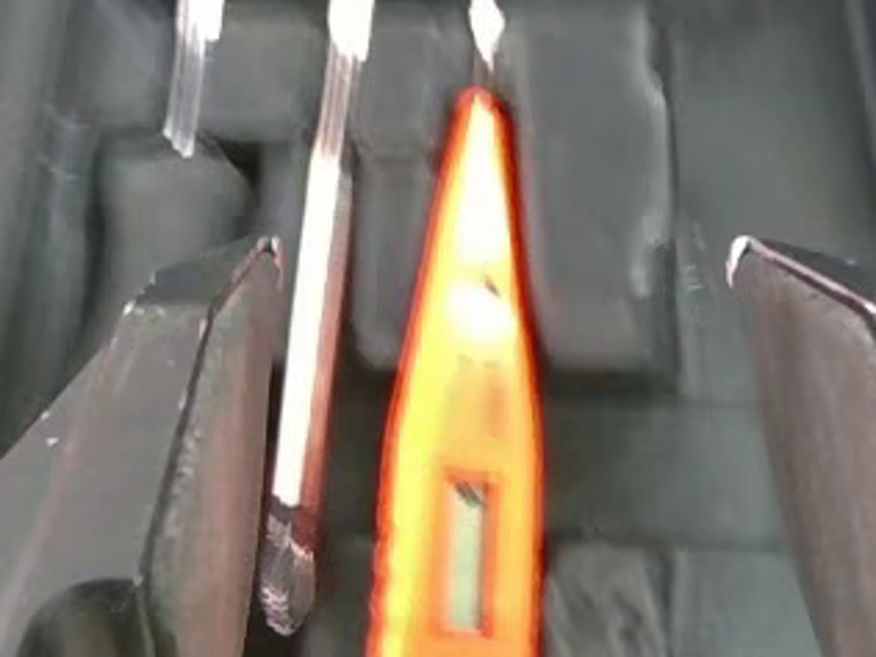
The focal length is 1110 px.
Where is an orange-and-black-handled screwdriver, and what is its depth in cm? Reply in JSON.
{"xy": [461, 494], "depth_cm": 12.1}
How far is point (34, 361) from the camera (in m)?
0.14
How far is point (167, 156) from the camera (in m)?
0.15
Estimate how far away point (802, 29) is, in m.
0.16
